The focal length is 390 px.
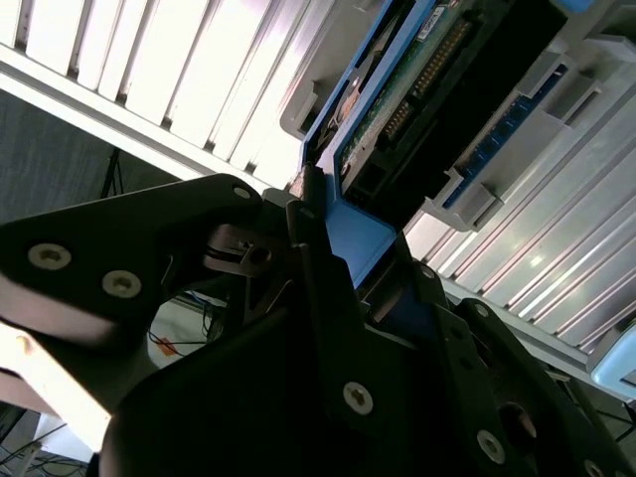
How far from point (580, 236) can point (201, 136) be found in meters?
0.37

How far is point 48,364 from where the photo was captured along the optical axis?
0.07 m

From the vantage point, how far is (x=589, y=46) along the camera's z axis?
0.29 meters

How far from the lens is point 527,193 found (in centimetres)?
36.2

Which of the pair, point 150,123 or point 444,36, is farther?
point 150,123

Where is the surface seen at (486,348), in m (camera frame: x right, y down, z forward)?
(0.048, 0.032, 0.110)

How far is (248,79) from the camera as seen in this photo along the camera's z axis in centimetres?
31.3

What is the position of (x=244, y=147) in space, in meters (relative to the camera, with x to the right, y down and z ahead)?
(-0.063, -0.077, 0.343)

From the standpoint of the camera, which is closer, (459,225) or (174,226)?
(174,226)

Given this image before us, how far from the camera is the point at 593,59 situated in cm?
29.5

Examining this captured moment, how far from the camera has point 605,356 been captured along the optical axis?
423 mm

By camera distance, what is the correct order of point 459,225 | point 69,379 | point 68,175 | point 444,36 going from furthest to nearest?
1. point 68,175
2. point 459,225
3. point 444,36
4. point 69,379

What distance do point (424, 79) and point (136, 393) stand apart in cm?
11.1

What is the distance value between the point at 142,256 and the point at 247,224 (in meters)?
0.04

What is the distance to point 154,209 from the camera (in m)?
0.09

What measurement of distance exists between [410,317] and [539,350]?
17.51 inches

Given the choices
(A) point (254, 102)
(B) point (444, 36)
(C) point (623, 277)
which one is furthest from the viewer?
(C) point (623, 277)

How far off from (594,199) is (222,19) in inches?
14.25

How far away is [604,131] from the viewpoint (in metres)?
0.33

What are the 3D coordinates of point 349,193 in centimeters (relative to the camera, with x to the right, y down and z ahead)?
(1.1, -1.5, 13.5)

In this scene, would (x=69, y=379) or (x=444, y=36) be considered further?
(x=444, y=36)

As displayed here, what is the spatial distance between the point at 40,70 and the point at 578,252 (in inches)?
20.27

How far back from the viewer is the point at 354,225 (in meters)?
0.13
